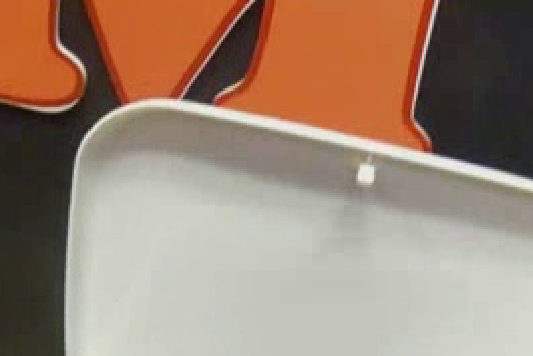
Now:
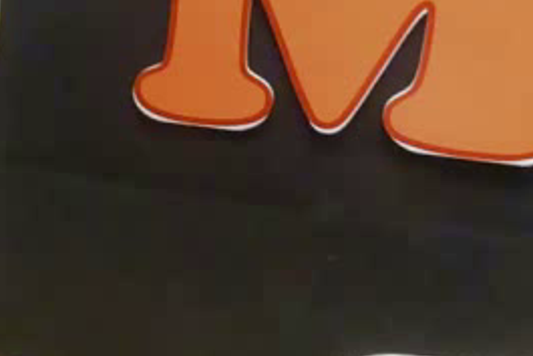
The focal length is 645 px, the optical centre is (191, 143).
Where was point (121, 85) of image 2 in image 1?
out of view
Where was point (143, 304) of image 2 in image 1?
out of view
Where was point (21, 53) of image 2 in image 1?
out of view
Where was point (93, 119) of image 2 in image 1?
out of view
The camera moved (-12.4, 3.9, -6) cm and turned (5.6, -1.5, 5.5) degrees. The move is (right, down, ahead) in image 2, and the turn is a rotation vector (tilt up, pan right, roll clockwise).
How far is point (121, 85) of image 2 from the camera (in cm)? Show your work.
Same point in image 1: out of view, so can't triangulate
Depth ~ 51.7 cm
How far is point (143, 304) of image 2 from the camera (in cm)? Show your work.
Same point in image 1: out of view, so can't triangulate
Depth ~ 59.7 cm
